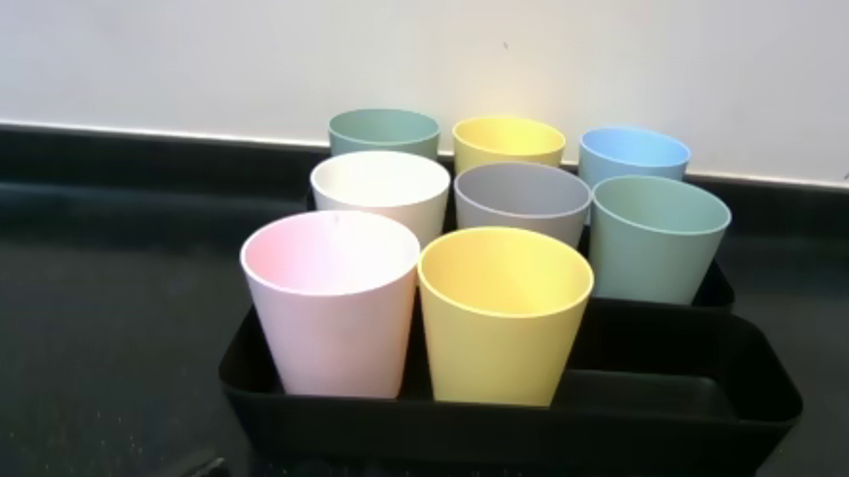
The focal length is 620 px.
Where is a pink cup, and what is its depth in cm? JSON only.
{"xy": [328, 261], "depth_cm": 30.3}
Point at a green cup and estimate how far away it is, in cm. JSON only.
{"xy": [367, 129], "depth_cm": 42.9}
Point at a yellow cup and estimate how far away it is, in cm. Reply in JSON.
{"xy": [506, 280], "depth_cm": 29.8}
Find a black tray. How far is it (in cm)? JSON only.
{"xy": [711, 378], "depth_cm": 34.8}
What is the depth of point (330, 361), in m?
0.27
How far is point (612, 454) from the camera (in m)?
0.28
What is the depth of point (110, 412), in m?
0.30
